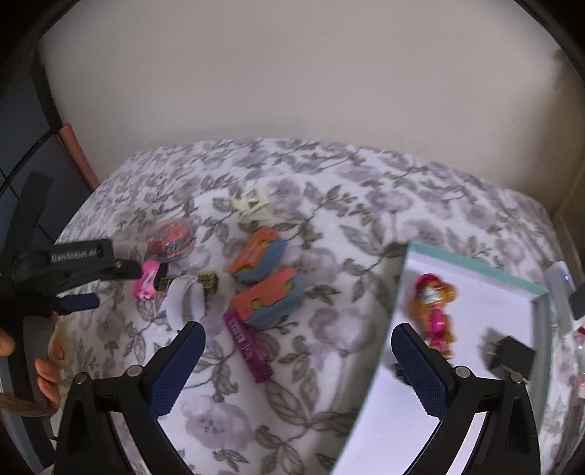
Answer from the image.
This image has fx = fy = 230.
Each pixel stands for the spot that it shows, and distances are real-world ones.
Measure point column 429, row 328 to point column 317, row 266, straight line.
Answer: ~13.6 cm
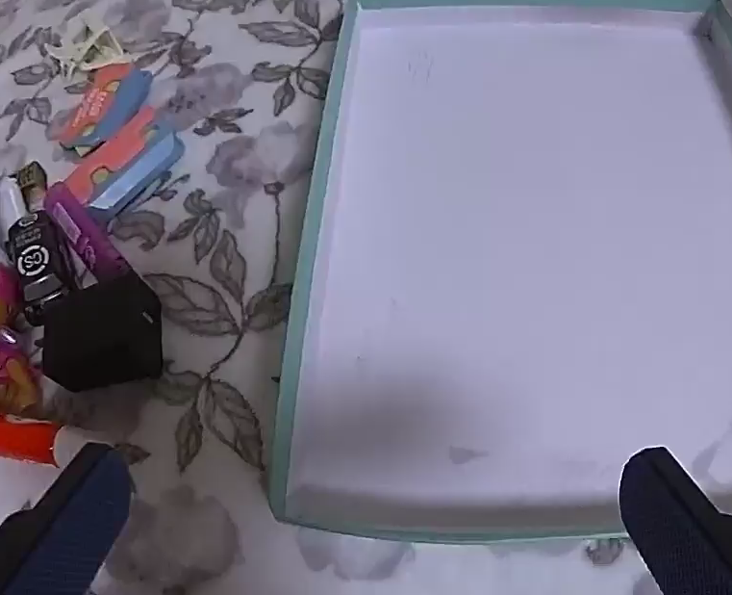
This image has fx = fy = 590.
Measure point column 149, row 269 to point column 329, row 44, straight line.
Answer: ~17.8 cm
